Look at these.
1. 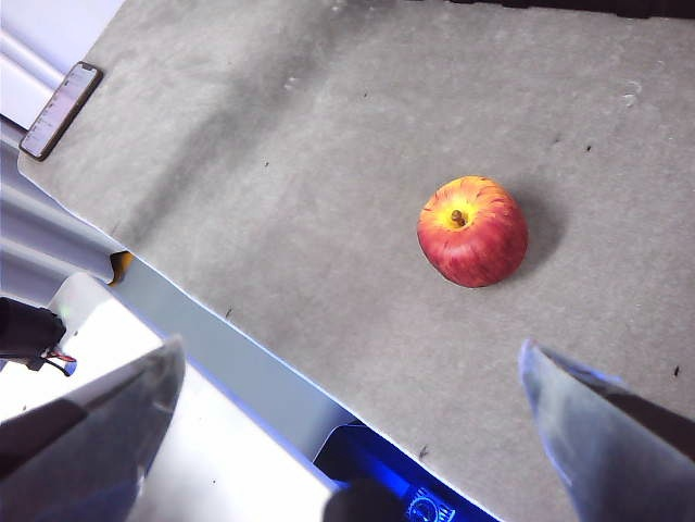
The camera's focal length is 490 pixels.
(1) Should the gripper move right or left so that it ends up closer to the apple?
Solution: right
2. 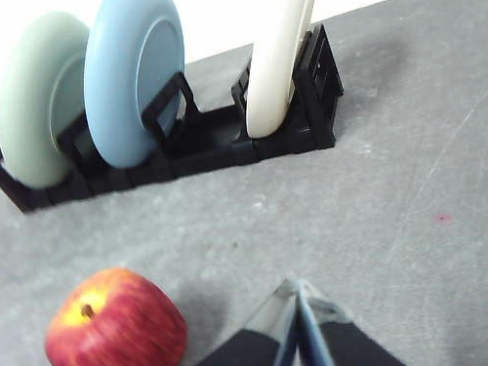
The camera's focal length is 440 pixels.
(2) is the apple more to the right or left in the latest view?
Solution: left
